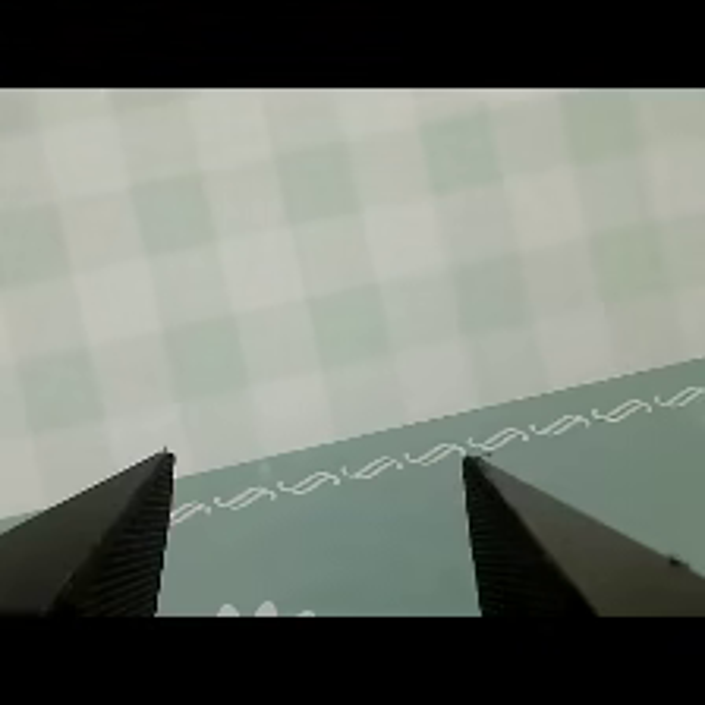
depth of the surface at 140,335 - 39.4cm
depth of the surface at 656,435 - 40.4cm
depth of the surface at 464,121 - 40.1cm
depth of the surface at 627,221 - 40.4cm
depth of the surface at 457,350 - 40.0cm
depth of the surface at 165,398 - 39.4cm
